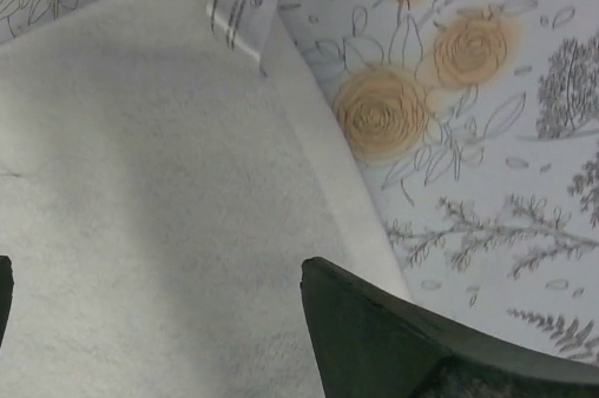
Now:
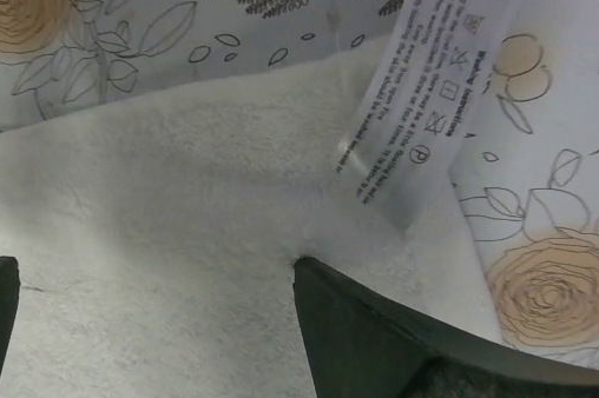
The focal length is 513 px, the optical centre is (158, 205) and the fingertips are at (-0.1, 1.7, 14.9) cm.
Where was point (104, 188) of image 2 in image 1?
[62, 82]
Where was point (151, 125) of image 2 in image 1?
[90, 27]
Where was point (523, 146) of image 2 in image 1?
[331, 8]
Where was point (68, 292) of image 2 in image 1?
[40, 174]
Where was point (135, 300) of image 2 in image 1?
[90, 171]
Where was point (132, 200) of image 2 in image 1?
[82, 87]
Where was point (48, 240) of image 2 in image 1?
[24, 130]
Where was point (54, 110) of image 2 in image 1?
[22, 30]
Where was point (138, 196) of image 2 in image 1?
[86, 82]
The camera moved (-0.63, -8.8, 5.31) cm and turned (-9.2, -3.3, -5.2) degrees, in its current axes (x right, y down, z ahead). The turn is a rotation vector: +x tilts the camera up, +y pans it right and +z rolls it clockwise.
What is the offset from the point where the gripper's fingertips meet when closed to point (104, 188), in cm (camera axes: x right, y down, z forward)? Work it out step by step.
Same point in image 1: (62, 82)
Lens distortion: small
Without the rotation = (62, 82) rotated by (9.2, 3.3, 5.2) degrees = (104, -15)
Shift in y = -15 − 188 = -203 px
Pixels from centre = -15 − 205 = -220 px
Depth = (focal length × move down − pixels from centre × move ahead) / shift = (513 × (-8.8) − (-220) × 5.31) / (-203) = (-4514.4 − (-1168.2)) / (-203) = -3346.2 / (-203) = 16.5 cm
Right of the camera = (x − centre x) × depth / focal length = (104 − 158) × 16.5 / 513 = -1.7 cm
Down from the camera = (y − centre y) × depth / focal length = (188 − 205) × 16.5 / 513 = -0.5 cm
Offset = (right, down, depth) − fingertips = (-1.7, -0.5, 16.5) − (-0.1, 1.7, 14.9) = (-1.6, -2.2, 1.6) cm
Between the fingers? no
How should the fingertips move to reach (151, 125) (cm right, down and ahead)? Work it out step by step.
Same point in image 1: (90, 27)
Lens distortion: small
Without the rotation = (90, 27) rotated by (9.2, 3.3, 5.2) degrees = (137, -75)
Shift in y = -75 − 125 = -200 px
Pixels from centre = -75 − 205 = -280 px
Depth = (focal length × move down − pixels from centre × move ahead) / shift = (513 × (-8.8) − (-280) × 5.31) / (-200) = (-4514.4 − (-1486.8)) / (-200) = -3027.6 / (-200) = 15.1 cm
Right of the camera = (x − centre x) × depth / focal length = (151 − 158) × 15.1 / 513 = -0.2 cm
Down from the camera = (y − centre y) × depth / focal length = (125 − 205) × 15.1 / 513 = -2.4 cm
Offset = (right, down, depth) − fingertips = (-0.2, -2.4, 15.1) − (-0.1, 1.7, 14.9) = (-0.1, -4.1, 0.2) cm
Between the fingers? no
